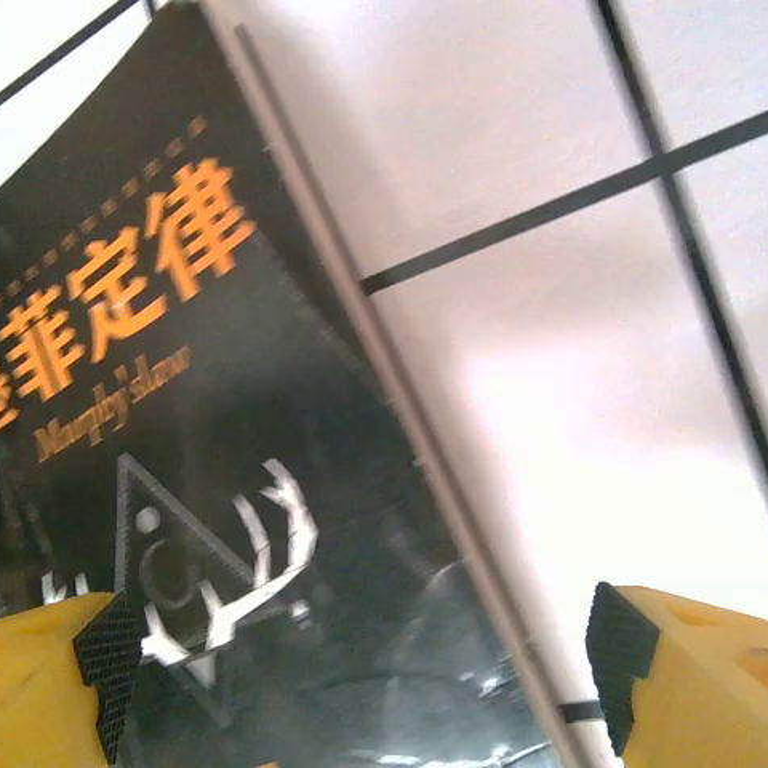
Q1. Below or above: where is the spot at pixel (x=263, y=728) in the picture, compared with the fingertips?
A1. Below.

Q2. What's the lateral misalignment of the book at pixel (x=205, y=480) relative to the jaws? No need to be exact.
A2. Left by 0.04 m.

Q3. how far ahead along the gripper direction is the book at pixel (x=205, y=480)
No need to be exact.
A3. 0.06 m.

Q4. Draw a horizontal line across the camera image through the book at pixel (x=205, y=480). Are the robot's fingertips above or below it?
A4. Below.

